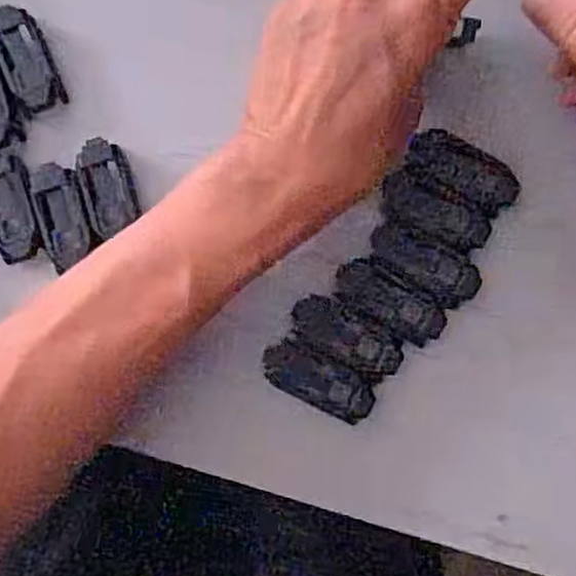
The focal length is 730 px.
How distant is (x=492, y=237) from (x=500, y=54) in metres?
0.086

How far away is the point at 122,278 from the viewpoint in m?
0.274

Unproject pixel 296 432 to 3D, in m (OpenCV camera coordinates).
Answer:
(0.004, 0.066, 0.332)

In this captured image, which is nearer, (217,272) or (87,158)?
(217,272)

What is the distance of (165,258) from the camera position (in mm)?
274

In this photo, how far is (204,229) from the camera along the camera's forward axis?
0.905 ft

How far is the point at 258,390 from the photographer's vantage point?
33.1 centimetres

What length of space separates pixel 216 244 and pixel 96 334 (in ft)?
0.183

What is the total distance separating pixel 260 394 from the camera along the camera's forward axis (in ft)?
1.085

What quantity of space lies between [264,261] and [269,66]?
7.5 centimetres

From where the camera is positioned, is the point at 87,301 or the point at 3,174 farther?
the point at 3,174

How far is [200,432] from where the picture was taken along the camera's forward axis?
1.058 feet

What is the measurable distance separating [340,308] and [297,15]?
4.79 inches

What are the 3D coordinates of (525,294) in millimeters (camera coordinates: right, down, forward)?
(108, 3, 338)

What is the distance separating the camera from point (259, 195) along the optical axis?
0.906 feet

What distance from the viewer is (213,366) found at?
327mm

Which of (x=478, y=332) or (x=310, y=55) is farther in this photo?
(x=478, y=332)

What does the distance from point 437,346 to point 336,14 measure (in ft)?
0.518

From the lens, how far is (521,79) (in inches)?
13.55

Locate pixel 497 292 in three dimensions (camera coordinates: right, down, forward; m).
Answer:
(0.096, 0.002, 0.340)

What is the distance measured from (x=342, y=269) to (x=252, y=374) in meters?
0.063
